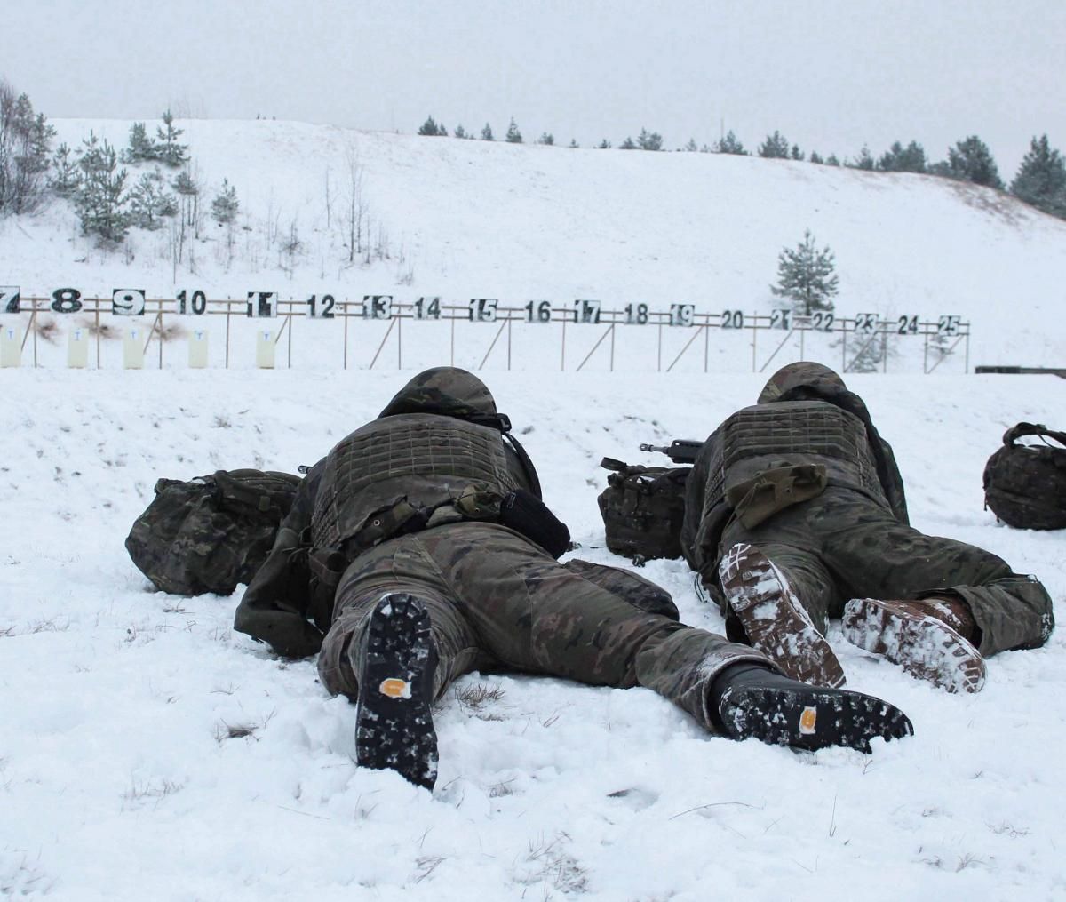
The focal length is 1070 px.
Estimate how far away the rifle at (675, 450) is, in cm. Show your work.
Edges: (639, 445), (701, 448)
True size ≈ 36.1 cm
Size in pixels = sqrt((701 - 639)^2 + (448 - 445)^2) = 62 px
Depth = focal length * true size / size in pixels = 1070 * 36.1 / 62 = 623.0 cm
